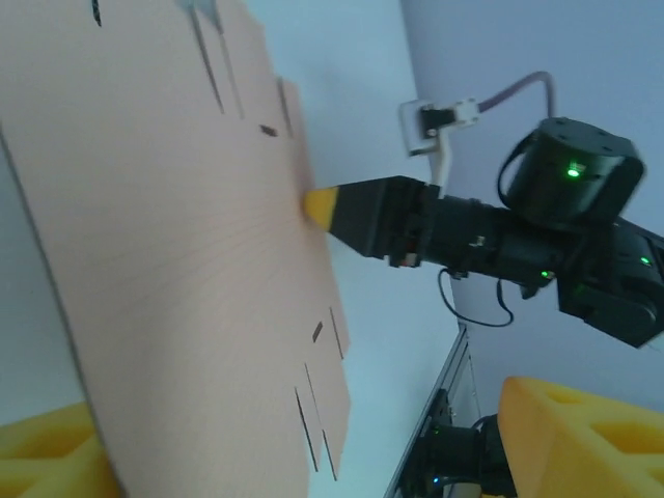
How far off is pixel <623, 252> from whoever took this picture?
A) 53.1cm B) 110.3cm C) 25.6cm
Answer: C) 25.6cm
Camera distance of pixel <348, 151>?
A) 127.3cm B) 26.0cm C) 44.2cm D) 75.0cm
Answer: C) 44.2cm
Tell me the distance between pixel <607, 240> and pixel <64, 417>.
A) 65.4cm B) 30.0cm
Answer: B) 30.0cm
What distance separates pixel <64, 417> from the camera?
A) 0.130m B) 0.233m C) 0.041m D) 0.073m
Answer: D) 0.073m
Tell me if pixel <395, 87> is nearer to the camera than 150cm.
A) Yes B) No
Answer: A) Yes
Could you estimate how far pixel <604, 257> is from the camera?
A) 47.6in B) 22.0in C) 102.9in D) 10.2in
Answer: D) 10.2in
